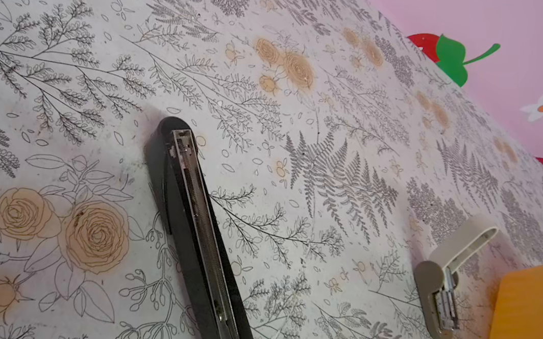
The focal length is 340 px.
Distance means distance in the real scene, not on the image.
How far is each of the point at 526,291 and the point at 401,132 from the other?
199mm

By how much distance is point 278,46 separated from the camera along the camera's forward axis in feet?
1.196

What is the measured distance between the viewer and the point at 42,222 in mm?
163

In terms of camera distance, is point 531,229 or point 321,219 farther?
point 531,229

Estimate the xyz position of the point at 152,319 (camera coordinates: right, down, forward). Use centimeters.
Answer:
(-6.9, 8.1, 18.8)

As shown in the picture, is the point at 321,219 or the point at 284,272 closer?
the point at 284,272

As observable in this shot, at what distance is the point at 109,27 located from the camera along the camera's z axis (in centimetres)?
23.2

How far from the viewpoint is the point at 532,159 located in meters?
0.779

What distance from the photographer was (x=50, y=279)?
6.19 inches

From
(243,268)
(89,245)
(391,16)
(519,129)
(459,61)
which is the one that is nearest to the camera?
(89,245)

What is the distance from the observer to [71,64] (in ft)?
0.664

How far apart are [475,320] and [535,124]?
0.498 m

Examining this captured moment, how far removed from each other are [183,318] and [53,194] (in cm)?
10.3

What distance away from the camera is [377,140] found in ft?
1.396

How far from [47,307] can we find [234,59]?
0.781 ft

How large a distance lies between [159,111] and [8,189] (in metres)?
0.111

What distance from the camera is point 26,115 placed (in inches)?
6.81

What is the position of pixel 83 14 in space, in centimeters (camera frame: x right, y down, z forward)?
(-13.5, -10.5, 22.1)

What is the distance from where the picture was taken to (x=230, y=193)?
25.6cm

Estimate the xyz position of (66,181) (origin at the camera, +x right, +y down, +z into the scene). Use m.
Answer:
(-0.119, 0.007, 0.178)

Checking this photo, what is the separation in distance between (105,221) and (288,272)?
0.468ft

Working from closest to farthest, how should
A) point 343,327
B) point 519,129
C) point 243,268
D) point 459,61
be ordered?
1. point 243,268
2. point 343,327
3. point 459,61
4. point 519,129

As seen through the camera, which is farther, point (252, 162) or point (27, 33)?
point (252, 162)
